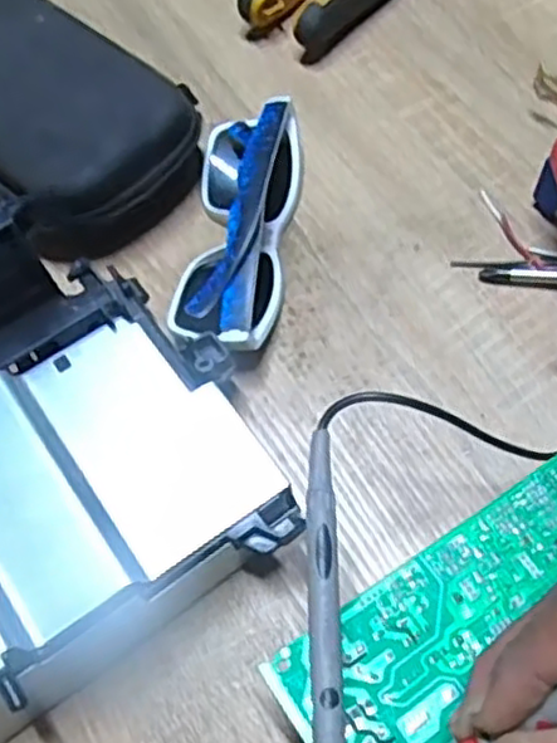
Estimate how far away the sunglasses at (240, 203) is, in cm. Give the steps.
Endpoints: (285, 96), (227, 350)
Real span ≈ 12.4 cm
Span in the image = √((285 - 227)² + (350 - 96)²) = 261 px
Focal length ≈ 800 px
Depth = focal length × real span / span in the image = 800 × 12.4 / 261 = 38.0 cm
